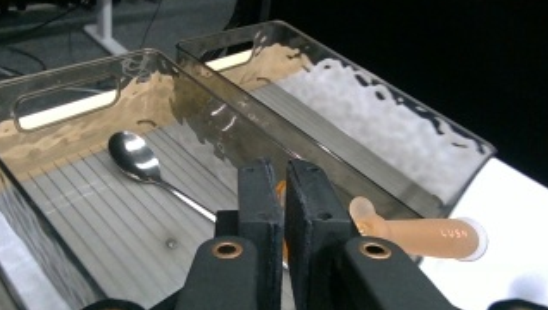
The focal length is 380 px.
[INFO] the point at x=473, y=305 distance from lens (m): 0.303
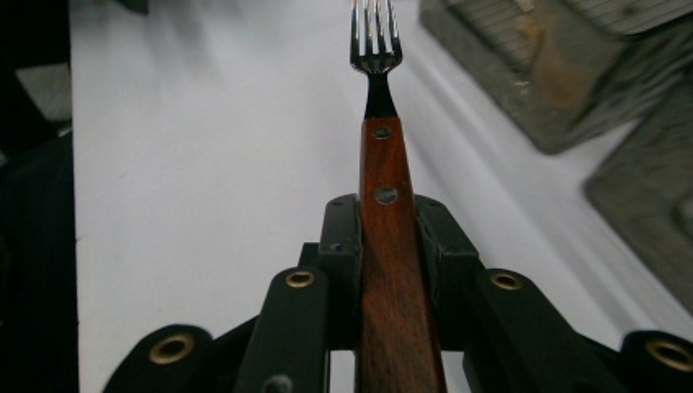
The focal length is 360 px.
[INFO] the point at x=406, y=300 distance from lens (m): 0.072
